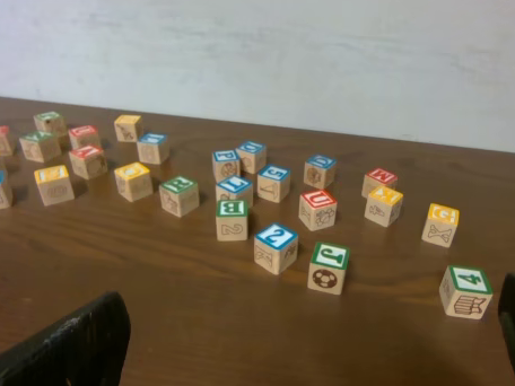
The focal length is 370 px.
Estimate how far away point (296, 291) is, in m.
0.32
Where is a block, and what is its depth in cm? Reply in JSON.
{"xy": [465, 289], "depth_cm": 29.4}
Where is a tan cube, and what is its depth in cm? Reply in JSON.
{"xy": [51, 177], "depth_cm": 38.9}
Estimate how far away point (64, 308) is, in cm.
28.7
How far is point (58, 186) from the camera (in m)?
0.39
